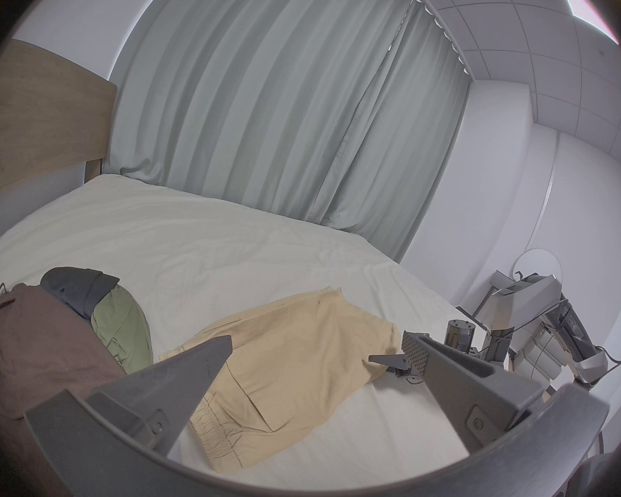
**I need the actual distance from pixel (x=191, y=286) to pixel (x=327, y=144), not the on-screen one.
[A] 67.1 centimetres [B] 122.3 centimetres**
[B]

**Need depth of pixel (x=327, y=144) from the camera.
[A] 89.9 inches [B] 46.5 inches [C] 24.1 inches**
[B]

